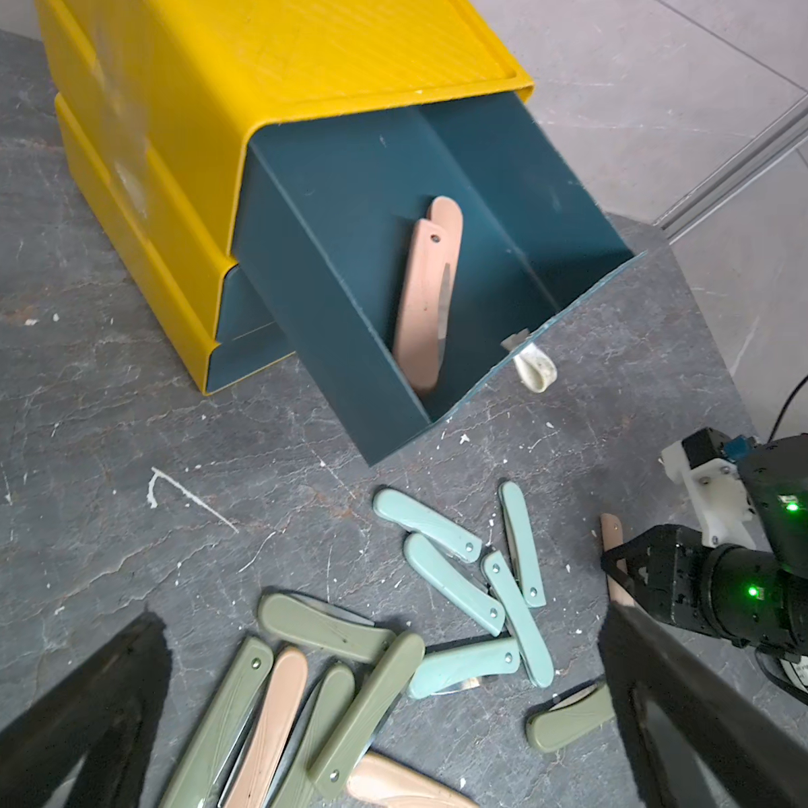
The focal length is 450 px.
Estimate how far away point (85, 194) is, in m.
0.345
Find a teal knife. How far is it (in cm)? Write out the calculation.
Pixel: (423, 557)
Endpoints: (405, 540), (502, 627)
Span in the image = √((502 - 405)² + (627 - 540)²) = 130 px
Actual span ≈ 9.8 cm
Distance from the camera = focal length · actual span / span in the image = 450 · 9.8 / 130 = 33.9 cm
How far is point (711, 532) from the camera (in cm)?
32.9
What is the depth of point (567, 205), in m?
0.271
